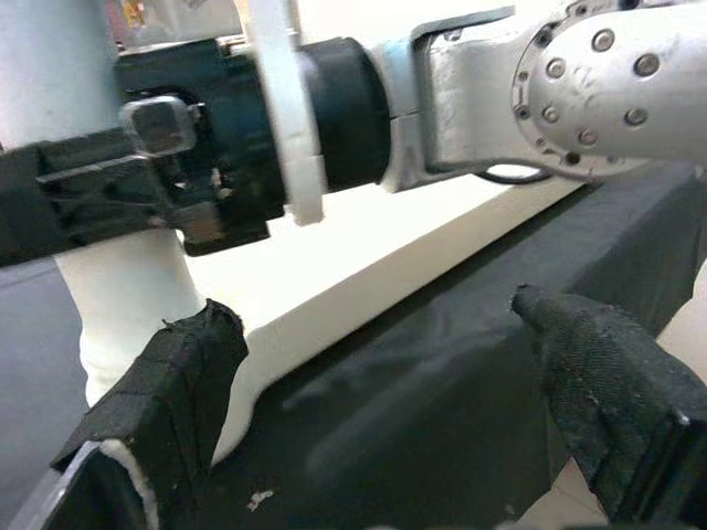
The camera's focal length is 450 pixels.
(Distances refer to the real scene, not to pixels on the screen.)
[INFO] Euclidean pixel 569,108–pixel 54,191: 13 centimeters
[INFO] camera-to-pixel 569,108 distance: 12 centimeters
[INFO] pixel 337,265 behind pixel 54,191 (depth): 14 centimeters
